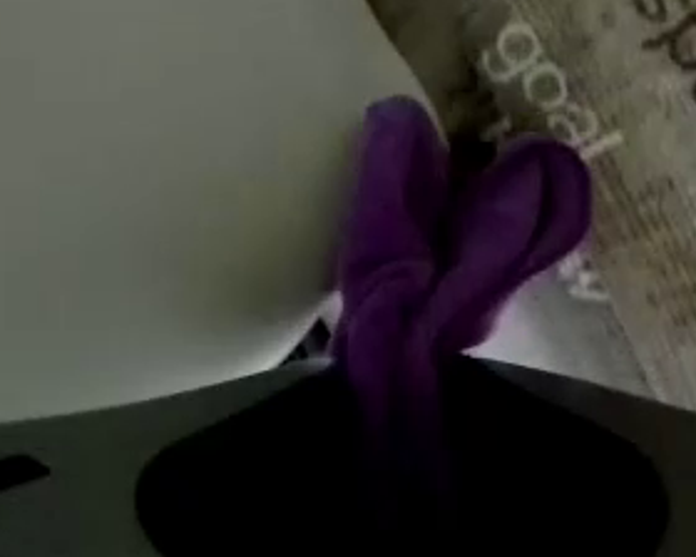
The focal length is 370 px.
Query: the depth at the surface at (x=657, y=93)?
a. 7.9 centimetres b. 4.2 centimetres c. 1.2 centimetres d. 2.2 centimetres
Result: a
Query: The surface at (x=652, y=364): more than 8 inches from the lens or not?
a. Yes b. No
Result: b
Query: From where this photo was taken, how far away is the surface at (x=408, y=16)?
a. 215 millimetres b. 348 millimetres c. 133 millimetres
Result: c
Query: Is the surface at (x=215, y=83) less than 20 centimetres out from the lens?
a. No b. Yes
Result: b
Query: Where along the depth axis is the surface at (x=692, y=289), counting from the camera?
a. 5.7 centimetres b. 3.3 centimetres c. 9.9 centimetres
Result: c
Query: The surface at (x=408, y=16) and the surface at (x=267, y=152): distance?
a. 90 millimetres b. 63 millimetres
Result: a
